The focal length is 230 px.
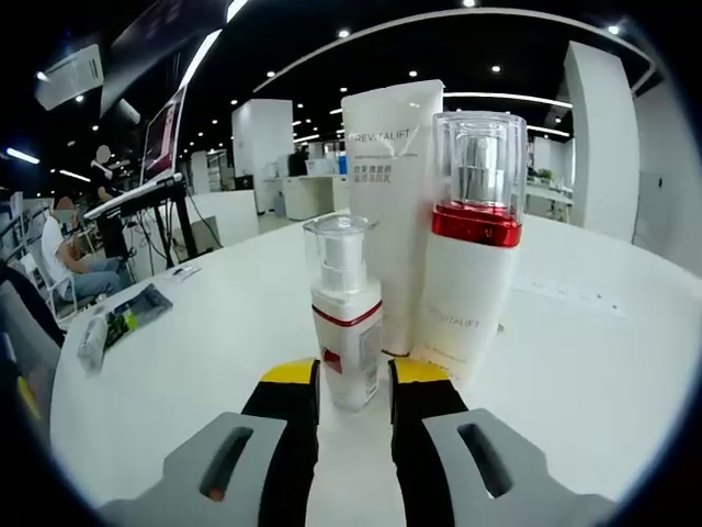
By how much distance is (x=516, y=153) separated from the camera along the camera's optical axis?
62 millimetres

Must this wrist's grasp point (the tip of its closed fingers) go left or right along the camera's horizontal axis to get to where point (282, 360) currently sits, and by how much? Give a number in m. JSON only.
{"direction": "left", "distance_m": 0.071}

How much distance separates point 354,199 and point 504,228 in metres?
0.076

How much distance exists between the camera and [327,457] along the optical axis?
0.100 m

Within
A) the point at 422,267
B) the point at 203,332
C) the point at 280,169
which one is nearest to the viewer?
the point at 422,267

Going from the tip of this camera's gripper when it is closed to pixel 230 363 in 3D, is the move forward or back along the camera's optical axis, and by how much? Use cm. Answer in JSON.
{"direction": "forward", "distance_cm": 4.2}

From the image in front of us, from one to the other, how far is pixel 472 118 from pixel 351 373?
12.9 centimetres

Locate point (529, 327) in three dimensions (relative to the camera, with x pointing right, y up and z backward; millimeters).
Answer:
(181, -70, -180)

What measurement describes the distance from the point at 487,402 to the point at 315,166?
3.540m

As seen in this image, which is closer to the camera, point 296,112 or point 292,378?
point 292,378

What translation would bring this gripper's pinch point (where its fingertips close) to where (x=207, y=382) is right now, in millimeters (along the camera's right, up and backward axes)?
(-132, -48, -18)

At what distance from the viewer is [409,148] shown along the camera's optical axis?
0.304ft

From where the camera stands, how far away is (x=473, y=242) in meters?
0.075

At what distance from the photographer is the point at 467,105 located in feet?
13.356

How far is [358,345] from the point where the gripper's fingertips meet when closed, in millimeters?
30

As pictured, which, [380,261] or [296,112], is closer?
[380,261]

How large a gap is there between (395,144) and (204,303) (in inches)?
11.45

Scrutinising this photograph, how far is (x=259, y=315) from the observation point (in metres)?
0.238

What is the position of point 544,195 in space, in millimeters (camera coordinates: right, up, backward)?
(1773, 585, -1543)

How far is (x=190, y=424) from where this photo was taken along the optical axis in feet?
0.344

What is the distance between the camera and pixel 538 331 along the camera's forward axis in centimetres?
17.2

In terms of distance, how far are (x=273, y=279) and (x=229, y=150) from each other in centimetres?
547.1

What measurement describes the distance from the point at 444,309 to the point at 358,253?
1.76 inches

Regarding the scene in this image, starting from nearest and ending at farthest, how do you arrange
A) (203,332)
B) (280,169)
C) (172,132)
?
(203,332) < (172,132) < (280,169)

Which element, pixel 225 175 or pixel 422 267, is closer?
pixel 422 267

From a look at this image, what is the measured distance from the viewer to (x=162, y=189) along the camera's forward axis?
367 millimetres

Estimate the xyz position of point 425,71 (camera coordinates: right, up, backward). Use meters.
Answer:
(1.276, 3.309, -2.962)
